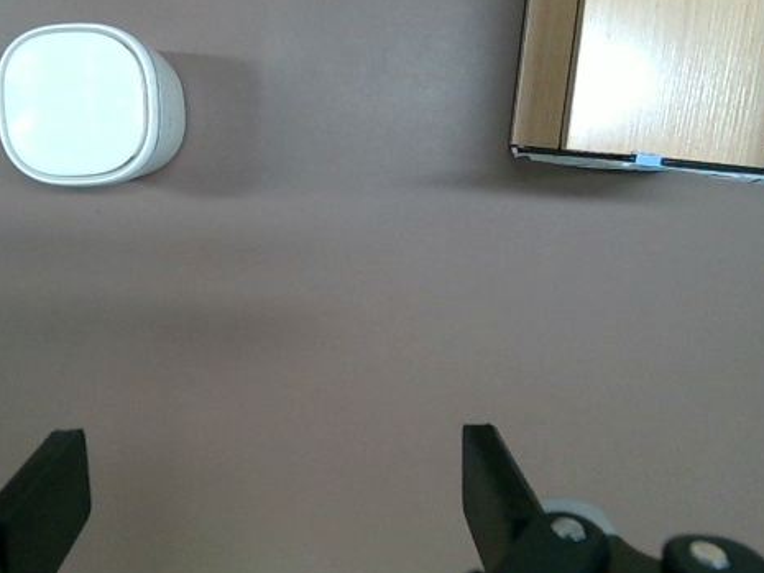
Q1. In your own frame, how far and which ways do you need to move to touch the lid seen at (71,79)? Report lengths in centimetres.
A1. 19.2 cm left, 10.6 cm up, 36.6 cm forward

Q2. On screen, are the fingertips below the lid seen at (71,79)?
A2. yes

